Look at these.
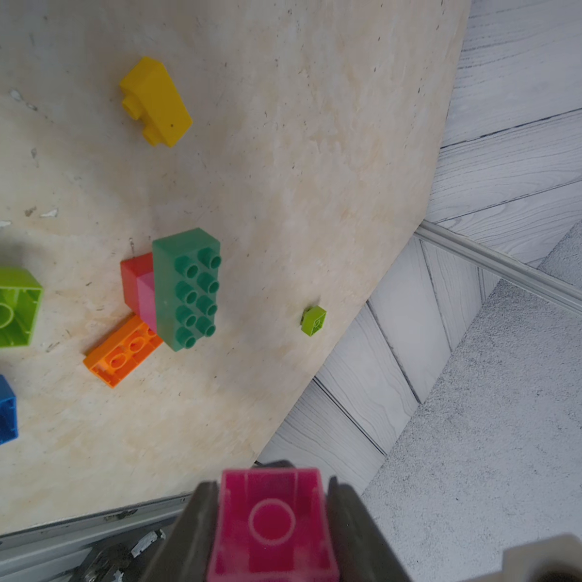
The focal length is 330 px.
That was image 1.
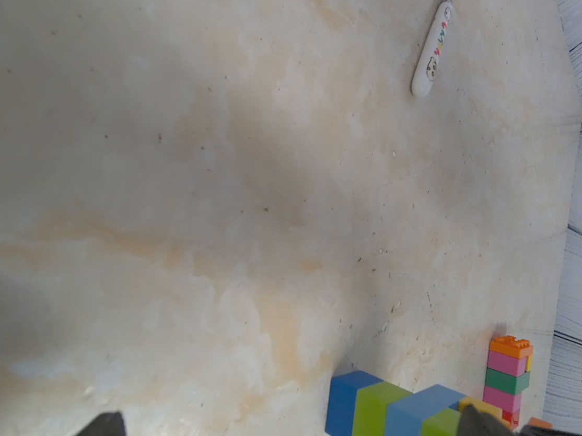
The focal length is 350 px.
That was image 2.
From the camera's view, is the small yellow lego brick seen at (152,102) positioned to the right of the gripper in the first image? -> No
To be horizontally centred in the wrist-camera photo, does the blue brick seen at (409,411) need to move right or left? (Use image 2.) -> Left
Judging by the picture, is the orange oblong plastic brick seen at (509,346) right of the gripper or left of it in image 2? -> Right
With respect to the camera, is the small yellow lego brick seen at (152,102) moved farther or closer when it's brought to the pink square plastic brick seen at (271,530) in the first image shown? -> Closer
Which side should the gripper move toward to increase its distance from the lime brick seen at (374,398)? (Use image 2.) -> Left
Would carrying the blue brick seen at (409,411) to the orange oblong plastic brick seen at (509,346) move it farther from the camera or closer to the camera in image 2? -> Farther
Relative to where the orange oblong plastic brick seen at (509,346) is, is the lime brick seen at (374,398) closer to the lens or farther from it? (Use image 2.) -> Closer
